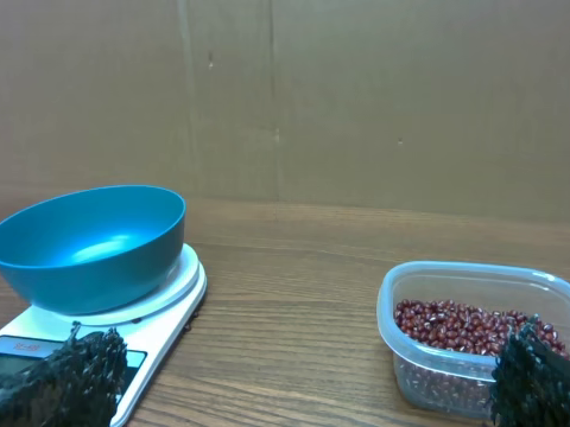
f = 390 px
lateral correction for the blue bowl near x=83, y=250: left
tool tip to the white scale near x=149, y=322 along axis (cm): 20.1
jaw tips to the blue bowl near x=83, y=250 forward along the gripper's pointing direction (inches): 11.2
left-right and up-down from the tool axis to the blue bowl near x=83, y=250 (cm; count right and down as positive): -25.0, 13.9
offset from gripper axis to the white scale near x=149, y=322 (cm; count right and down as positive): -15.0, 16.3
